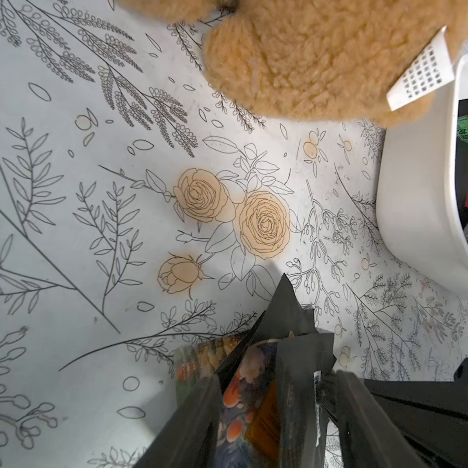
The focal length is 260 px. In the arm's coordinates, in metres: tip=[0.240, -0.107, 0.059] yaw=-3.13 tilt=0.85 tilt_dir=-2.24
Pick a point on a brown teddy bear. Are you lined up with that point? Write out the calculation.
Brown teddy bear: pixel (319, 53)
Spot straight below the gripper: (240, 366)
Error right in the picture: about 0.013 m
Error up in the picture: about 0.122 m
Picture right, in the arm's axes = (cos(yaw), sin(yaw)) = (cos(-3.13), sin(-3.13)) = (-1.000, -0.012)
Picture up, in the arm's axes = (-sin(yaw), cos(yaw)) = (0.012, -1.000)
Move = error right * picture right + error up * picture up = 0.013 * (-1.000, -0.012) + 0.122 * (0.012, -1.000) = (-0.012, -0.122) m
Target = tip + move = (0.240, -0.107) + (-0.012, -0.122) = (0.228, -0.229) m
Length of the move = sqrt((-0.012)^2 + (-0.122)^2) = 0.123 m
Lined up (within 0.02 m)? 0.123 >= 0.02, so no
